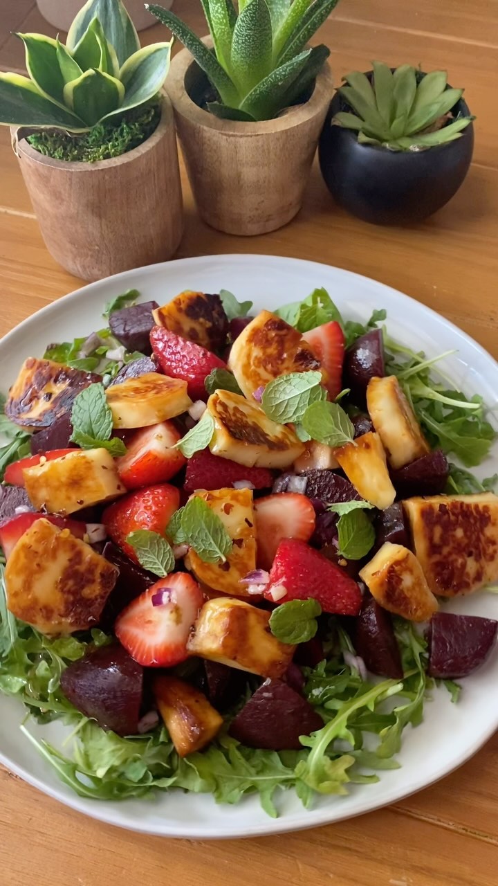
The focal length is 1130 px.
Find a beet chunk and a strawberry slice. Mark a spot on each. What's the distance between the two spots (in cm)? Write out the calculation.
Beet chunk: at (106, 689), depth ≈ 43.2 cm
Strawberry slice: at (160, 621), depth ≈ 44.1 cm
Difference in the image plane ≈ 3.1 cm
Depth difference = 44.1 - 43.2 = 0.9 cm
Distance = √(difference in the image plane² + depth difference²) = √(3.1² + 0.9²) = 3.2 cm
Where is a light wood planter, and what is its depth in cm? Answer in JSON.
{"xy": [245, 155], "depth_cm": 57.4}
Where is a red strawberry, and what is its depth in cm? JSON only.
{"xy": [311, 579], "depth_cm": 44.8}
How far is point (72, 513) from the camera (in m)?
0.48
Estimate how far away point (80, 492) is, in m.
0.47
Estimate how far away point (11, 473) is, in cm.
49.8
